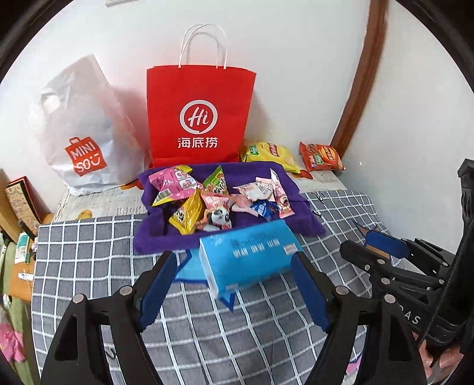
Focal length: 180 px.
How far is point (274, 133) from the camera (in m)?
0.577
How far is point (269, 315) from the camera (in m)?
0.246
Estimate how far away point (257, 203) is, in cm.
38.6
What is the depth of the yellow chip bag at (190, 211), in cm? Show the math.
Real span ≈ 4.2 cm
Edge pixels: (182, 204), (199, 219)
Apparent span = √((199 - 182)² + (219 - 204)²) = 23 px
Depth = focal length · real span / apparent span = 180 · 4.2 / 23 = 32.9 cm
